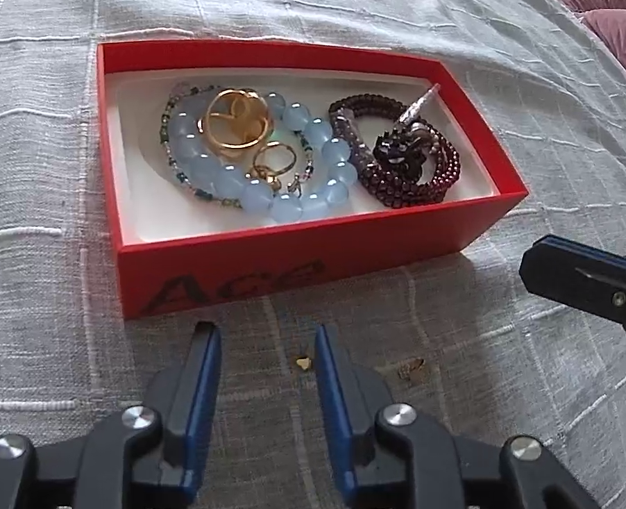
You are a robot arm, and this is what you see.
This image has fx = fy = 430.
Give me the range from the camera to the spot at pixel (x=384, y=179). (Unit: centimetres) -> Approx. 17.2 centimetres.
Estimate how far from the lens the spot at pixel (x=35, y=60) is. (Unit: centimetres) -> Approx. 18.4 centimetres.
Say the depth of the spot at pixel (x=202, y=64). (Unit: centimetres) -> Approx. 16.1 centimetres.
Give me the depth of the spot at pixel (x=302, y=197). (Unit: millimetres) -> Approx. 152 millimetres.
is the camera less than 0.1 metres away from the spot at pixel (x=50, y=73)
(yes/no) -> No.
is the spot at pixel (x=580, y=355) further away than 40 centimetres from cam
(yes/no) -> No.
